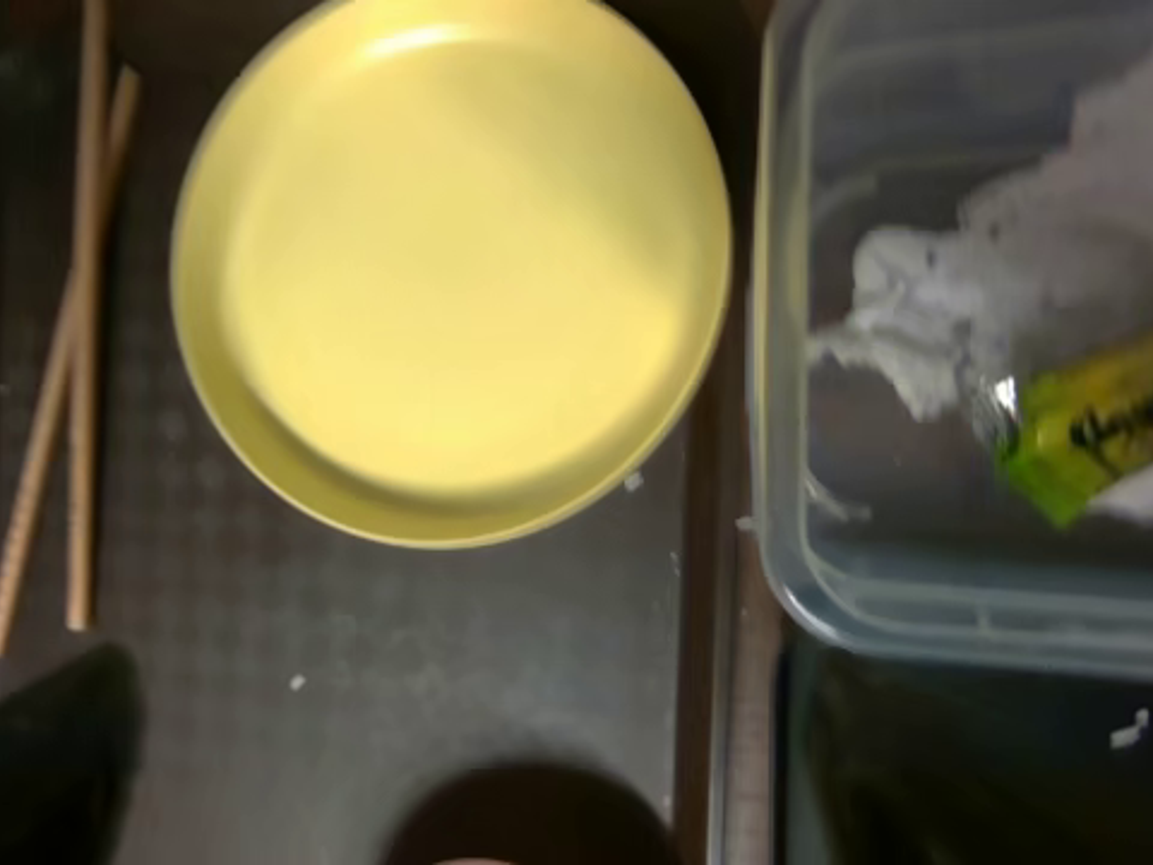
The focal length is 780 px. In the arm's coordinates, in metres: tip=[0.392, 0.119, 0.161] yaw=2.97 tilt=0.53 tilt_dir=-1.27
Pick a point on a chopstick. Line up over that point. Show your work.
Chopstick: pixel (126, 92)
Where the gripper would land: (598, 557)
Gap right in the image ≈ -0.177 m
Gap up in the image ≈ 0.170 m
Image right, in the arm's axes = (cos(yaw), sin(yaw)) = (cos(2.97), sin(2.97)) = (-0.985, 0.171)
Image up, in the arm's axes = (-sin(yaw), cos(yaw)) = (-0.171, -0.985)
Move = gap right × image right + gap up × image up = -0.177 × (-0.985, 0.171) + 0.170 × (-0.171, -0.985) = (0.145, -0.198) m
Goal = tip + move = (0.392, 0.119) + (0.145, -0.198) = (0.537, -0.079) m
Length of the move = √(0.145² + (-0.198)²) = 0.245 m
Lined up before moving (within 0.02 m)? 0.245 ≥ 0.02, so no
